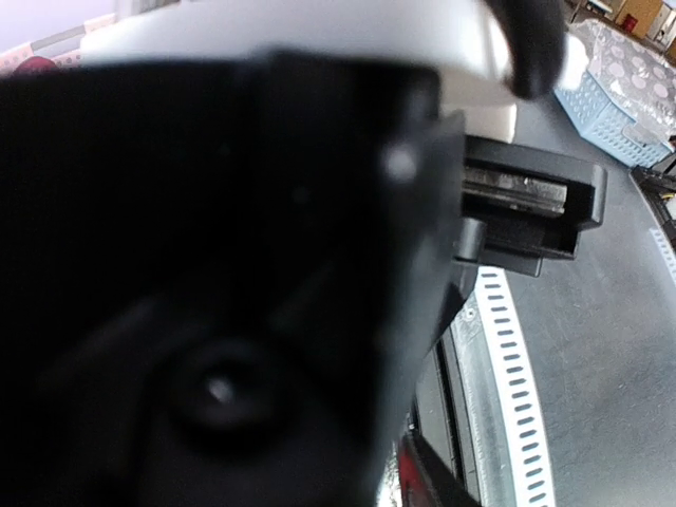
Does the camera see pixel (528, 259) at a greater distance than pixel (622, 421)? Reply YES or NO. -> NO
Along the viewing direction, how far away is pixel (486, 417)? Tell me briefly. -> It's roughly 235 millimetres from the lens.
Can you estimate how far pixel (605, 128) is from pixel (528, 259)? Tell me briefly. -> It's about 498 millimetres.
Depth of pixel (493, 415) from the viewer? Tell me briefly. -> 236 millimetres.
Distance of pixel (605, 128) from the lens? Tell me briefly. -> Maybe 407 millimetres.
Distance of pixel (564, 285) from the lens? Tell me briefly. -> Maybe 309 millimetres.
